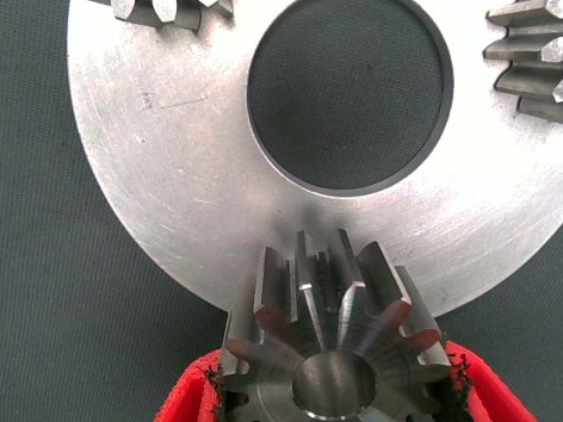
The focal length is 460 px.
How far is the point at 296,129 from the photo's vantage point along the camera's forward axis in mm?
121

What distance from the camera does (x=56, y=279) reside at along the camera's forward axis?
137 mm

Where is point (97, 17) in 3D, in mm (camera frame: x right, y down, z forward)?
(-42, -44, 106)

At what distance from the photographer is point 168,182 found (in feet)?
0.391

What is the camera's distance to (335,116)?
0.394ft

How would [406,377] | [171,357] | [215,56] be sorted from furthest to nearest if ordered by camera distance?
[171,357]
[215,56]
[406,377]

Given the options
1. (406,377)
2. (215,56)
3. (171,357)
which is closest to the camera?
(406,377)

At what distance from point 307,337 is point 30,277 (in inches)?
3.89

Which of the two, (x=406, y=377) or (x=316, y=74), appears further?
(x=316, y=74)

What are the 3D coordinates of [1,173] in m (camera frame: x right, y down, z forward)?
(-0.077, -0.010, 0.127)

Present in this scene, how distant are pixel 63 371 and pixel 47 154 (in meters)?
0.072

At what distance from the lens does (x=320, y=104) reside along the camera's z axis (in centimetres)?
11.9

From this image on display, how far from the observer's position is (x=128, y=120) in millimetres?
114

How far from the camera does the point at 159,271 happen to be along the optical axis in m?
0.135

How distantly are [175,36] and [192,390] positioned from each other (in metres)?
0.078

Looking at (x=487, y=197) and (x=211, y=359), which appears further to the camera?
(x=487, y=197)

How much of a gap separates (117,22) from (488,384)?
107 millimetres

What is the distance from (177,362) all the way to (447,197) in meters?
0.098

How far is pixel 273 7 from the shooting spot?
0.107m

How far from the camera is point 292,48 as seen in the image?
0.114 m

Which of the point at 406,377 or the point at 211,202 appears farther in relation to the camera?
the point at 211,202

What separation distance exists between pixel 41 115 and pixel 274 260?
7.5 cm

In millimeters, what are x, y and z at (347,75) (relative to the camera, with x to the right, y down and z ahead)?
(17, -34, 117)
